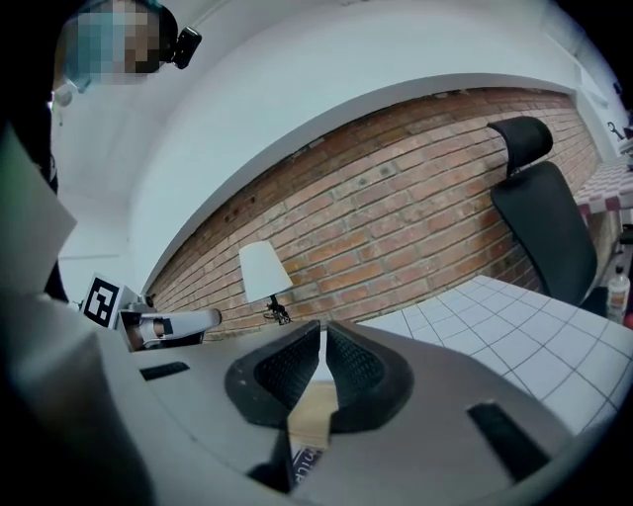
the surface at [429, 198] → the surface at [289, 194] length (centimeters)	52
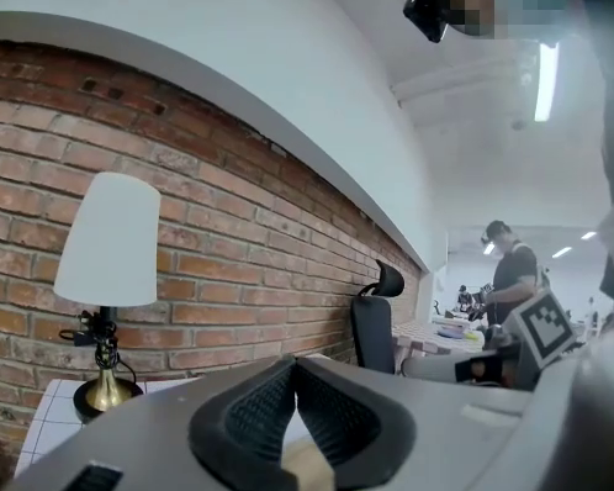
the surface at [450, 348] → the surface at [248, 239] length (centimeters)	130
